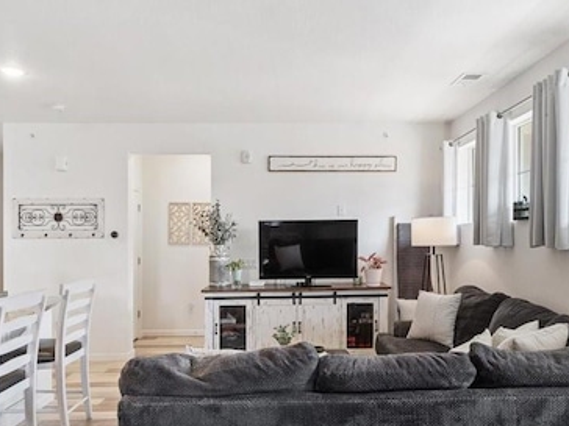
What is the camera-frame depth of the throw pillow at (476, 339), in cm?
266.6
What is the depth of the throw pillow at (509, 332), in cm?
268.8
